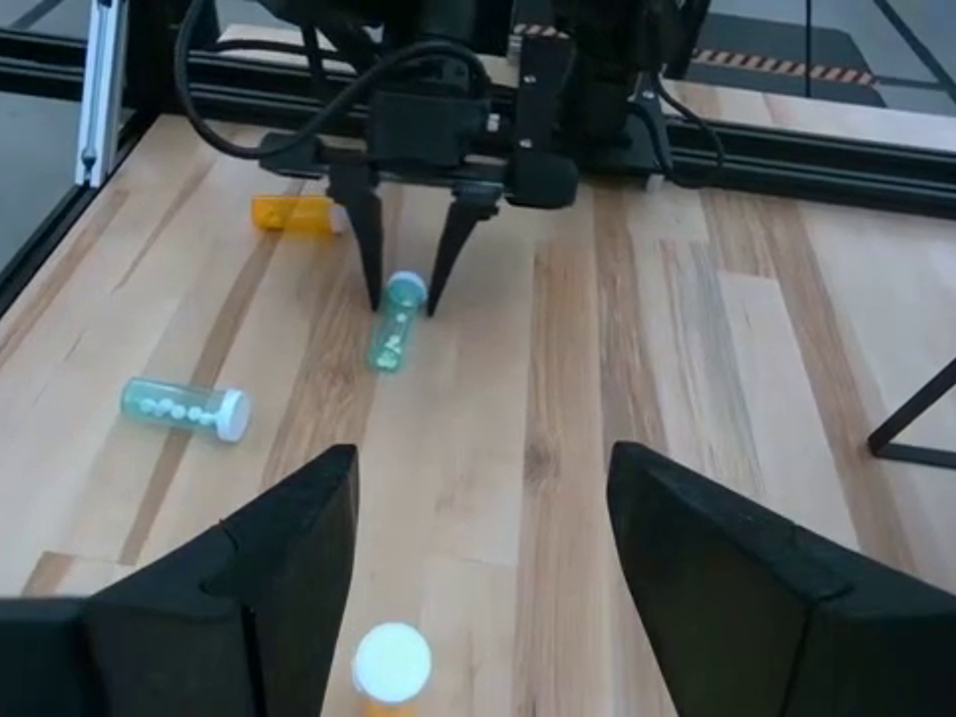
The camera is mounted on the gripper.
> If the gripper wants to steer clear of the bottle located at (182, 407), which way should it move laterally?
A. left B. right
B.
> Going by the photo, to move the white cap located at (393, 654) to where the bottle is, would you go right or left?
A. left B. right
A.
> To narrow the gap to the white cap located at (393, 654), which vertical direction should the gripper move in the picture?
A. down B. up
A.
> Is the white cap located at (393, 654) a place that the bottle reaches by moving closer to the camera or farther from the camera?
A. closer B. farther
A.
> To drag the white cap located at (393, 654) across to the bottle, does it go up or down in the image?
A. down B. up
B.
